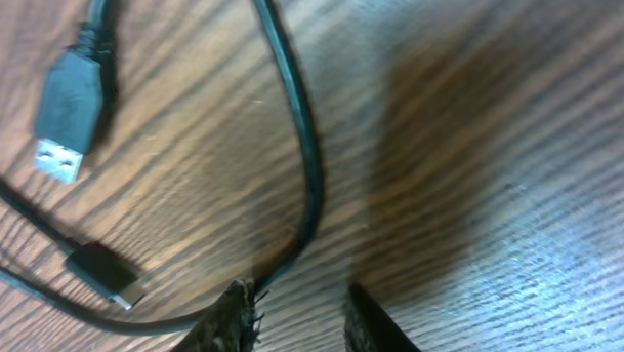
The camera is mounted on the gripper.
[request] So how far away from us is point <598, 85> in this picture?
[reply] 6.7 cm
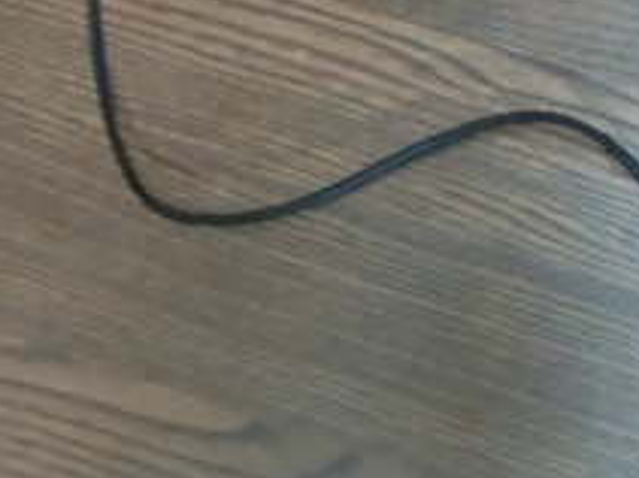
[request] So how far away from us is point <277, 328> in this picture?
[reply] 38.8 cm
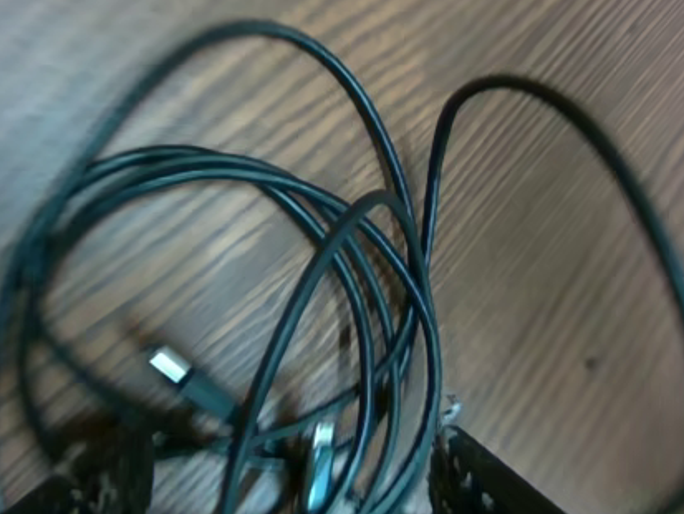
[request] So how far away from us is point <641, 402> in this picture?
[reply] 27.1 cm
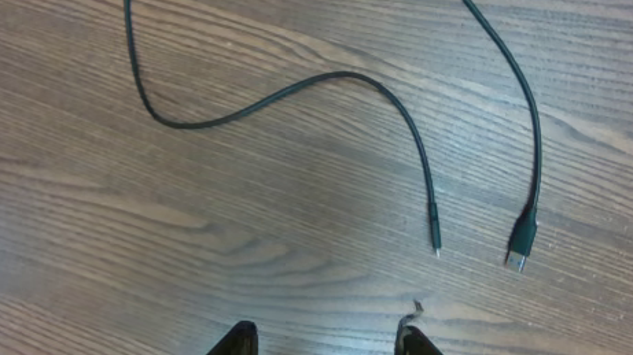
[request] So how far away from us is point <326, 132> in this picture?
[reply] 34.6 cm
